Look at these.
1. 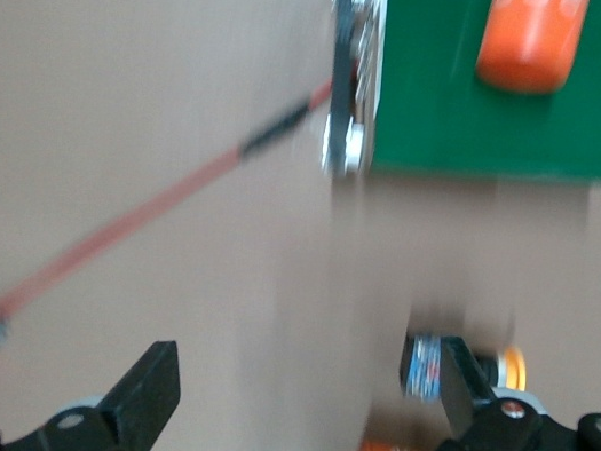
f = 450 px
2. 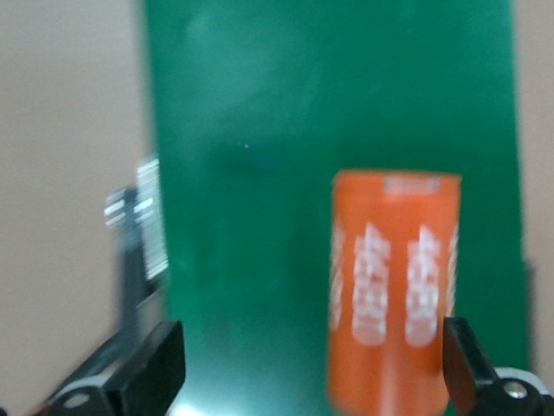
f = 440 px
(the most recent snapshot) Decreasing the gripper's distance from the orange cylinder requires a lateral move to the right.
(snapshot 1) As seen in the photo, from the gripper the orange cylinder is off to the right.
